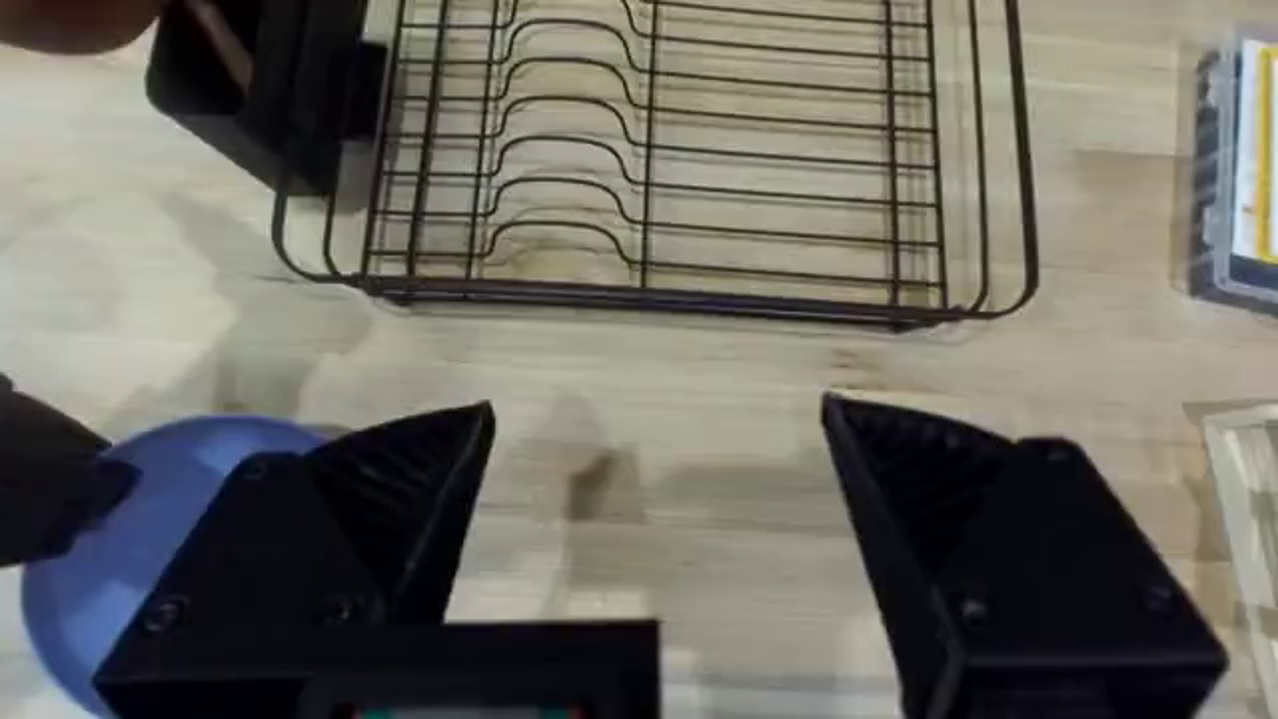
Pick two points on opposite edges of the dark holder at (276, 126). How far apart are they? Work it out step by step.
Real size ≈ 13.0 cm
Opposite edges: (150, 97), (378, 97)
Size in pixels = 378 - 150 = 228 px
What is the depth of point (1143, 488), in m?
0.456
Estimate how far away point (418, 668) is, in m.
0.102
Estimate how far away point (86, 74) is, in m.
0.492
